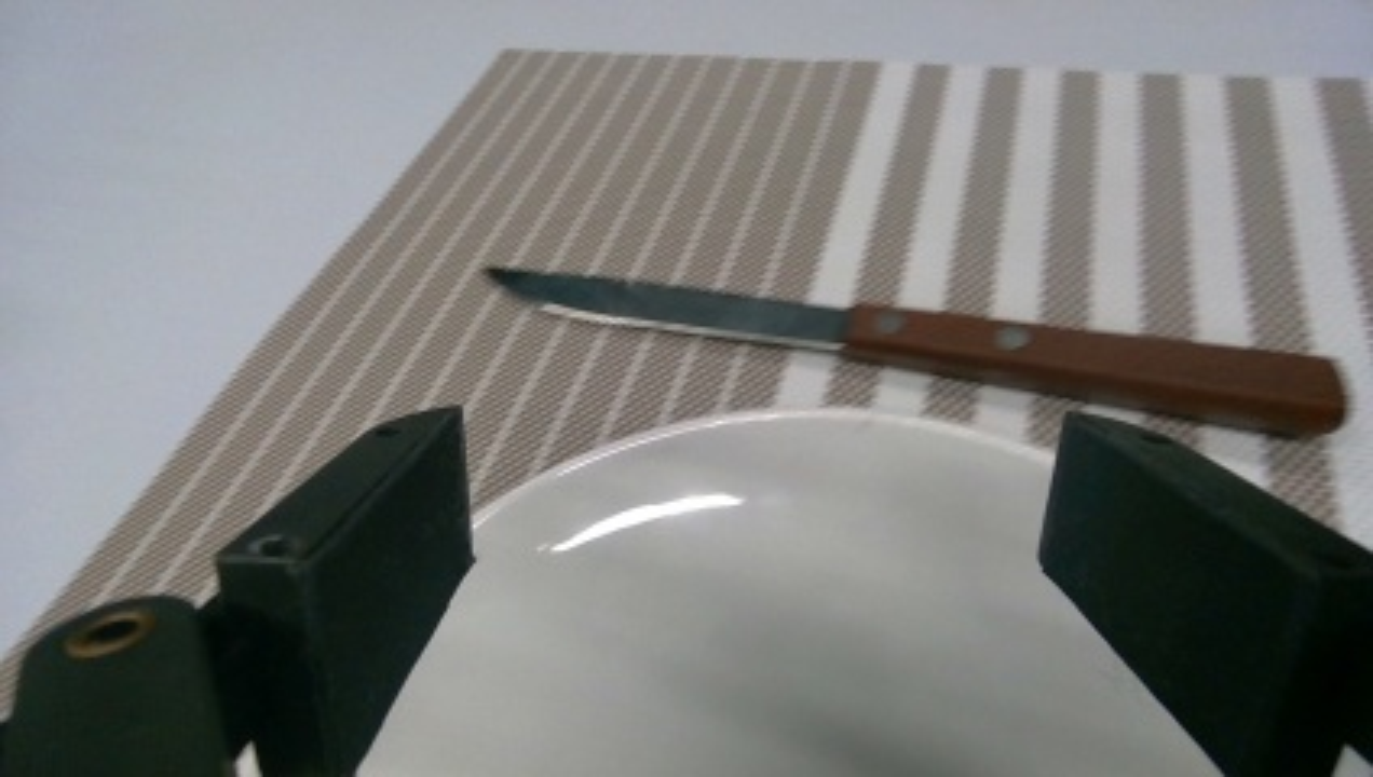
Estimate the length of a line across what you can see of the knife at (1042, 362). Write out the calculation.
Real size ≈ 19.3 cm
Edges: (507, 291), (1348, 403)
Size in the image = √((1348 - 507)² + (403 - 291)²) = 848 px
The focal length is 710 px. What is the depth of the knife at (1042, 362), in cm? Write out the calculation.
Depth = focal length × real size / size in the image = 710 × 19.3 / 848 = 16.2 cm
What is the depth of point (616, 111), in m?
0.247
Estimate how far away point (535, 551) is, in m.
0.146
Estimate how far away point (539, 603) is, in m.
0.144
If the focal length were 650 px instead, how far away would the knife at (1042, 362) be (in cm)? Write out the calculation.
Depth = focal length × real size / size in the image = 650 × 19.3 / 848 = 14.8 cm
